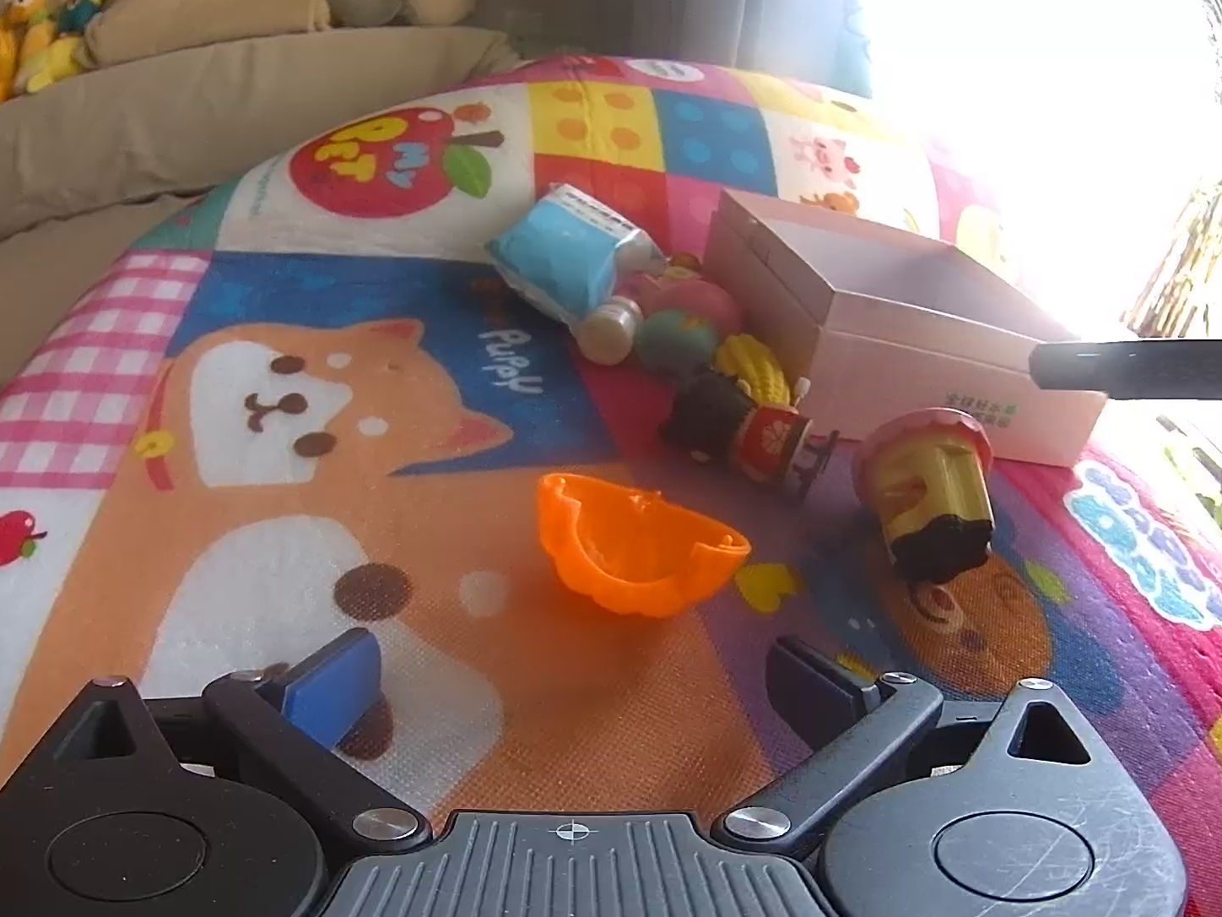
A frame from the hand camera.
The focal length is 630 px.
**Can you estimate how wide the orange pumpkin-shaped plastic shell near (636, 547) actually is?**
~1.4 in.

**So how long's the orange pumpkin-shaped plastic shell near (636, 547)?**
~2.2 in.

**The colourful cartoon play mat near (273, 437) and the blue-and-white soft packet near (560, 256): which is further from the camera?**
The blue-and-white soft packet.

**Range to the orange pumpkin-shaped plastic shell near (636, 547)?**
~7.0 in.

